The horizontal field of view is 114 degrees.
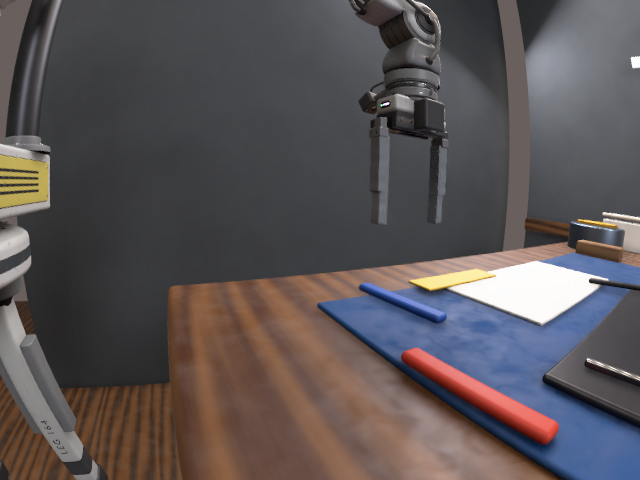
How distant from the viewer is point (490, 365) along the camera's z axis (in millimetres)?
247

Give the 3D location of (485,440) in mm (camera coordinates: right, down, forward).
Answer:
(110, 134, 165)

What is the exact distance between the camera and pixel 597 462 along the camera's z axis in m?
0.11

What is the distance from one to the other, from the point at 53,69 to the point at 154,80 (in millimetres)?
471

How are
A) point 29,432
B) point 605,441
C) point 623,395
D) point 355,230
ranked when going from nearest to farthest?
point 605,441 < point 623,395 < point 29,432 < point 355,230

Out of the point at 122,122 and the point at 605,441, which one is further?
the point at 122,122

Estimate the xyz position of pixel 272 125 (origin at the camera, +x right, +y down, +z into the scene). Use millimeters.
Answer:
(-206, -498, 1326)

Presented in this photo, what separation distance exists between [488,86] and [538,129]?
489 mm

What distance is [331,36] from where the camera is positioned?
4.472 ft

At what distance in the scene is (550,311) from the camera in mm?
345

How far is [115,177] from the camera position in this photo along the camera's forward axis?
42.34 inches

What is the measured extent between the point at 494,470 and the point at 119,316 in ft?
4.63

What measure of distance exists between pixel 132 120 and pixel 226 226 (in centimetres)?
60.0

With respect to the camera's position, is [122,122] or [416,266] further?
[122,122]

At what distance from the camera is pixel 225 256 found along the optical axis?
4.371 feet

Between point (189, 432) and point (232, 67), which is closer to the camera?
point (189, 432)

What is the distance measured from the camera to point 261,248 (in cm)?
139.8

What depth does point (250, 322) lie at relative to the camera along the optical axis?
1.174 ft

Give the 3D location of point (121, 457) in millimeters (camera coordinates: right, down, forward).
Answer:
(-690, 756, 784)

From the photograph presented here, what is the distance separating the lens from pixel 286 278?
542 millimetres

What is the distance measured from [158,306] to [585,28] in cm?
285.3

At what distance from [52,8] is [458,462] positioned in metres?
0.65

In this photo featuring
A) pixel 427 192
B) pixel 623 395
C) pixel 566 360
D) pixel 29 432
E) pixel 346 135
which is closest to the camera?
pixel 623 395
